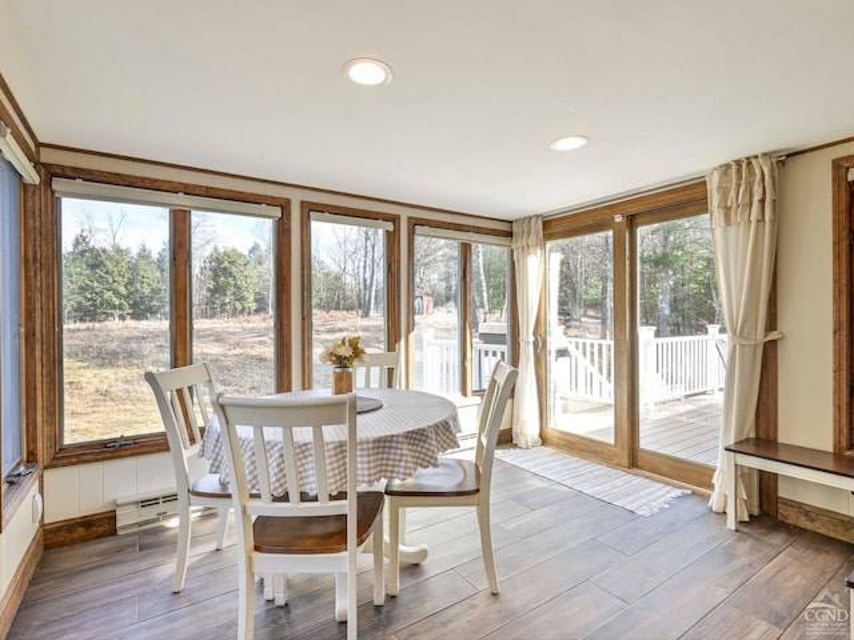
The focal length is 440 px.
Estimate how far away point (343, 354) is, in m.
2.354
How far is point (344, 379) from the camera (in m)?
2.355
